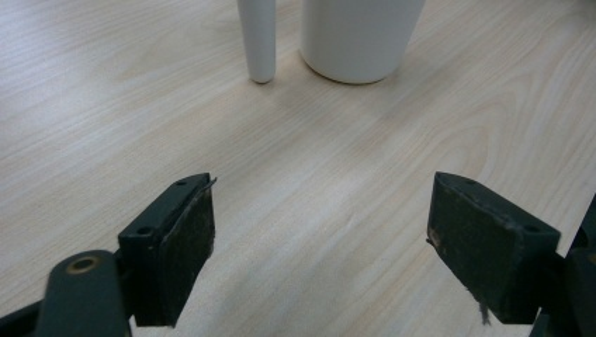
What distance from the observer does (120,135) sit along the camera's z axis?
165mm

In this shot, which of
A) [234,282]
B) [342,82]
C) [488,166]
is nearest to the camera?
[234,282]

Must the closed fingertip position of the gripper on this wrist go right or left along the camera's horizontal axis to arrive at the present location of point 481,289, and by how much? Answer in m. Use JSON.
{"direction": "right", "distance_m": 0.036}

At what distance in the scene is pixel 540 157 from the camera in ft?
0.574

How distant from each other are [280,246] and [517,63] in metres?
0.227

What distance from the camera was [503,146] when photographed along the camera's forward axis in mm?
178

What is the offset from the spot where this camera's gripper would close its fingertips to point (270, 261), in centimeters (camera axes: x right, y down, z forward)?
(-2.1, 3.3, 1.8)

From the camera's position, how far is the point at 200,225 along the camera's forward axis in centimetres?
8.5

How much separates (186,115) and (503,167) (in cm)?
18.2

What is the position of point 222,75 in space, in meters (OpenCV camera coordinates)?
(-0.049, -0.061, 0.199)

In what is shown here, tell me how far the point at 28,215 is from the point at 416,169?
0.188 meters

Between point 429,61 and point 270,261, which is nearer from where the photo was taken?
point 270,261

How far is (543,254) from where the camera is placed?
0.210 feet

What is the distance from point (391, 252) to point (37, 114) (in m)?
0.203

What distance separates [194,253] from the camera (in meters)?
0.081

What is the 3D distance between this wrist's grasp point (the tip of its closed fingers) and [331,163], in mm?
51

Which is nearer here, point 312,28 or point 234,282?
point 234,282

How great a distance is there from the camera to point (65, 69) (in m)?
0.193

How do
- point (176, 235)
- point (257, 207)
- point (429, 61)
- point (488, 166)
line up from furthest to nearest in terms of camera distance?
point (429, 61), point (488, 166), point (257, 207), point (176, 235)

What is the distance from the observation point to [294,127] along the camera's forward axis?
0.176 meters

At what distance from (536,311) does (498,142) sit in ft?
0.455

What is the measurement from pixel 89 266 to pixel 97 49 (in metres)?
0.198

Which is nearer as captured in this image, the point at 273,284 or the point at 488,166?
the point at 273,284

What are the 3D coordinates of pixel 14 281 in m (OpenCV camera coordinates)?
(-0.112, 0.045, 0.120)

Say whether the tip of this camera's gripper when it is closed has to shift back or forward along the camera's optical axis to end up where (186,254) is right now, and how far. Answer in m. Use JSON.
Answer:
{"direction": "back", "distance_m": 0.038}

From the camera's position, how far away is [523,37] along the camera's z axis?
250 millimetres

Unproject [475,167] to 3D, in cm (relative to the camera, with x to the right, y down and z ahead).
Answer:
(9.8, -0.1, 16.7)
